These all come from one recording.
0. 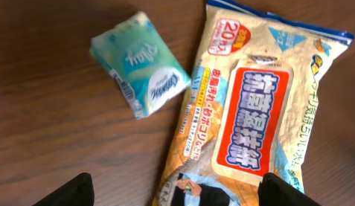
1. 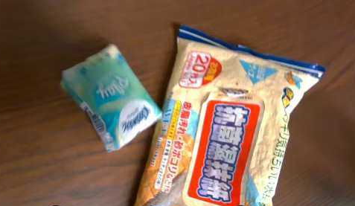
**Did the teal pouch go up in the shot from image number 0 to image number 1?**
No

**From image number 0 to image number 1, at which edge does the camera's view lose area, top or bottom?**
Bottom

